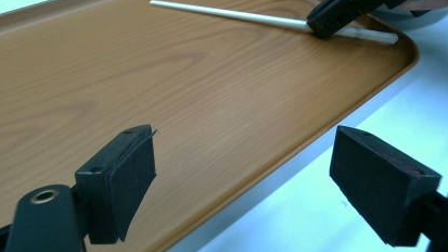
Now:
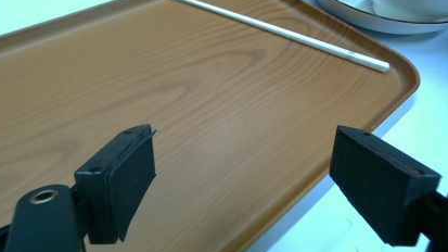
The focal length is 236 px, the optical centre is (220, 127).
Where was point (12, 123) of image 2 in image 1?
[34, 84]
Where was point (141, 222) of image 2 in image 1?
hidden
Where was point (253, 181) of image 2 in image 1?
[252, 141]
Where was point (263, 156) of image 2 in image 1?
[262, 120]
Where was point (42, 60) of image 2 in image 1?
[61, 31]
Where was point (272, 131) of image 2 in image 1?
[273, 99]
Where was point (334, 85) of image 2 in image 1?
[335, 60]
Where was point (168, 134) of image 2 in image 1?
[175, 98]
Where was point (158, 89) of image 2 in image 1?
[167, 59]
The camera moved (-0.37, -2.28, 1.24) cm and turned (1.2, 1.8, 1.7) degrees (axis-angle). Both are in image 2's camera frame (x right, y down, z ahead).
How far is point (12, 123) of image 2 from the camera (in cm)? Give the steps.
Match in image 1: (34, 84)
Lens distortion: small
Corrected for the turn = (34, 84) rotated by (-1.2, -1.8, -1.7) degrees = (21, 94)
Shift in y = 94 - 123 = -29 px
Pixels from centre = 94 - 127 = -33 px
Depth = (focal length * move down - pixels from centre * move ahead) / shift = (236 * (-2.28) - (-33) * 1.24) / (-29) = (-538.08 - (-40.92)) / (-29) = -497.16 / (-29) = 17.1 cm
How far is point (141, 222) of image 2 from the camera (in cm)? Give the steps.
Match in image 1: hidden, so can't triangulate
Depth by eye ~ 13.7 cm
